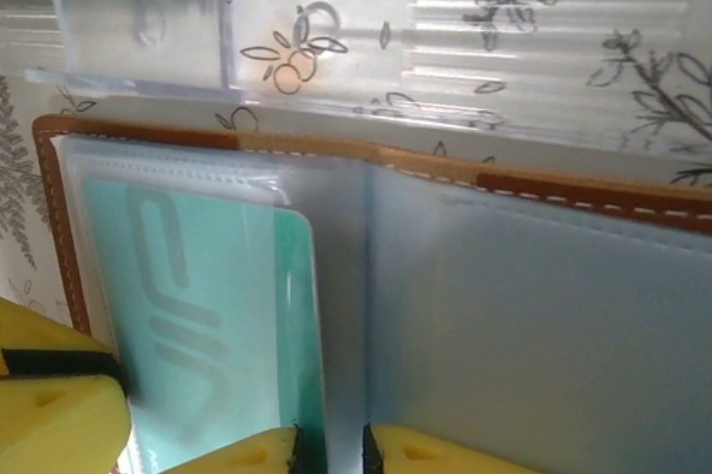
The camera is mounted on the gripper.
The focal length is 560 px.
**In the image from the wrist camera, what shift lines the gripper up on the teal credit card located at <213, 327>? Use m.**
0.022 left, then 0.014 up

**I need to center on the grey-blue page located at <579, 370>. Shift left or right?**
right

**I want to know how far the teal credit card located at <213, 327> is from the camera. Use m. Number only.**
0.102

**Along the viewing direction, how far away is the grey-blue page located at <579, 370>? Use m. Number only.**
0.074

